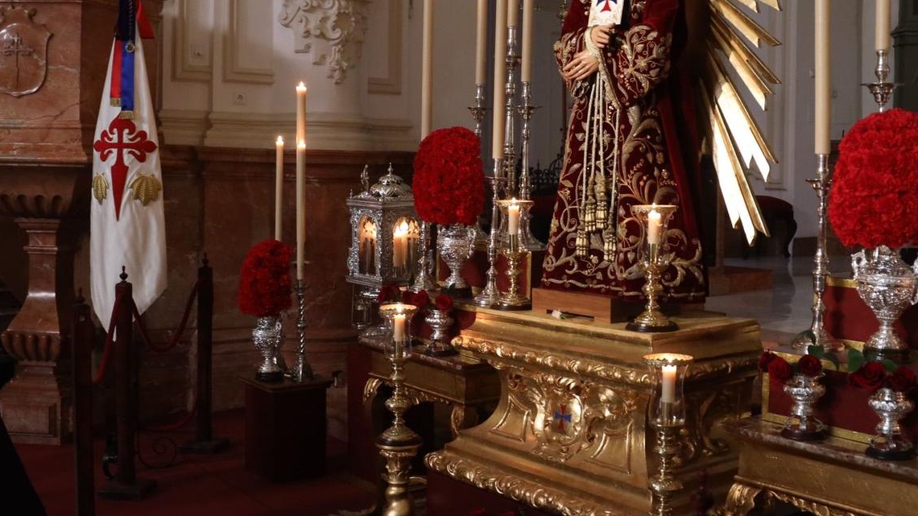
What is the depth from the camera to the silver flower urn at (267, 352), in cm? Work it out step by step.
Edge pixels: (267, 316), (270, 382)
Physical size across the line of sight ≈ 31.8 cm
Size in the image = sqrt((270 - 267)^2 + (382 - 316)^2) = 66 px
Focal length ≈ 1120 px
Depth = focal length * physical size / size in the image = 1120 * 31.8 / 66 = 539.6 cm
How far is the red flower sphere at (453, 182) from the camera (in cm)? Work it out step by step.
Edge pixels: (448, 127), (448, 226)
Physical size across the line of sight ≈ 38.2 cm
Size in the image = 226 - 127 = 99 px
Depth = focal length * physical size / size in the image = 1120 * 38.2 / 99 = 432.2 cm
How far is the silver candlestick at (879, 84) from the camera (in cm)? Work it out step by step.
Edge pixels: (877, 50), (887, 110)
Physical size across the line of sight ≈ 15.7 cm
Size in the image = sqrt((887 - 877)^2 + (110 - 50)^2) = 61 px
Depth = focal length * physical size / size in the image = 1120 * 15.7 / 61 = 288.3 cm
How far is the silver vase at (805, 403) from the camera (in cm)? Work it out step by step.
Edge pixels: (804, 375), (804, 440)
Physical size across the line of sight ≈ 16.4 cm
Size in the image = 440 - 375 = 65 px
Depth = focal length * physical size / size in the image = 1120 * 16.4 / 65 = 282.6 cm
